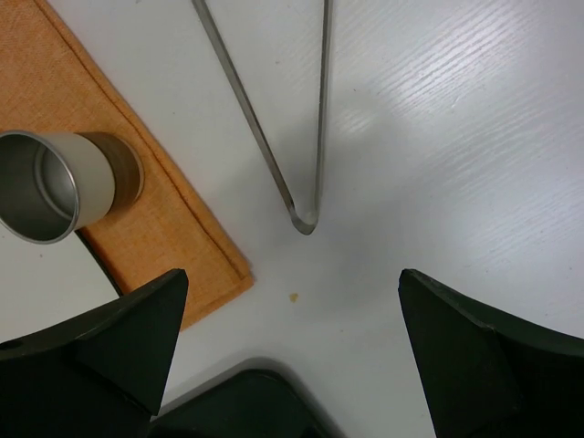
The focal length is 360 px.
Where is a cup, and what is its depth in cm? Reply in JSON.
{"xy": [53, 203], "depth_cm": 27.8}
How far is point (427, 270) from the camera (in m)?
0.286
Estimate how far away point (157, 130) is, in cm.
29.9
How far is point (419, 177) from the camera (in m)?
0.267
